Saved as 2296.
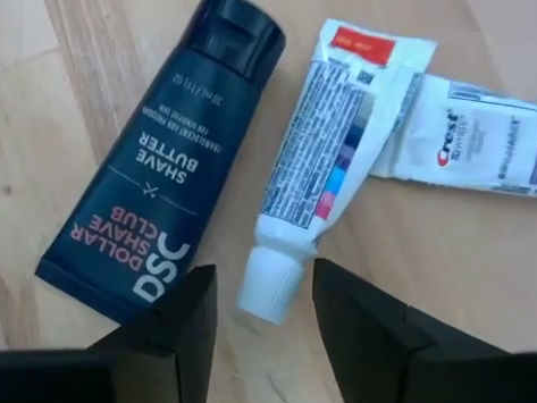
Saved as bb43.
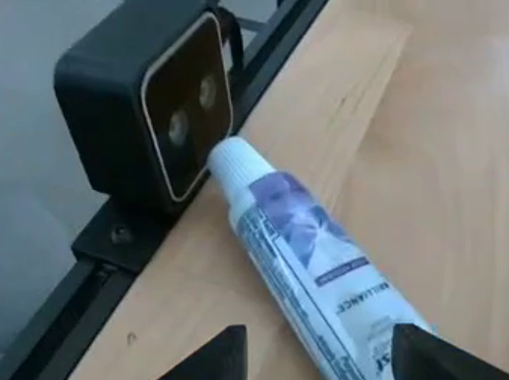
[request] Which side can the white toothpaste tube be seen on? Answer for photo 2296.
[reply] right
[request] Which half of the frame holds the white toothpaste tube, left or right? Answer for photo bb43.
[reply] right
